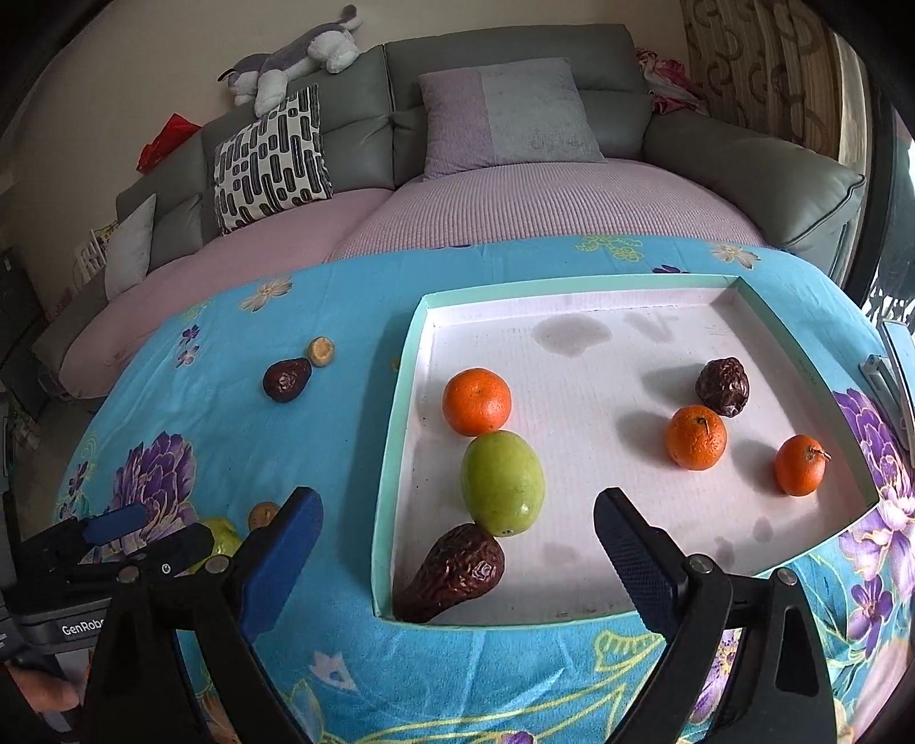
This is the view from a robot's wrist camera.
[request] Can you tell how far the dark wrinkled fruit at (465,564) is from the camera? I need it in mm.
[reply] It's 129 millimeters away.
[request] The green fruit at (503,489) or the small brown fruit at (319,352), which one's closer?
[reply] Should be the green fruit.
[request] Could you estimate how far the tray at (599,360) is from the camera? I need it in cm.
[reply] Its depth is about 22.9 centimeters.
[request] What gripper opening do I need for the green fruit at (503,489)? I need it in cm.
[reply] That'd be about 3.7 centimeters.
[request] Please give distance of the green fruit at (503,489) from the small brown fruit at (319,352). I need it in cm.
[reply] Roughly 20.4 centimeters.
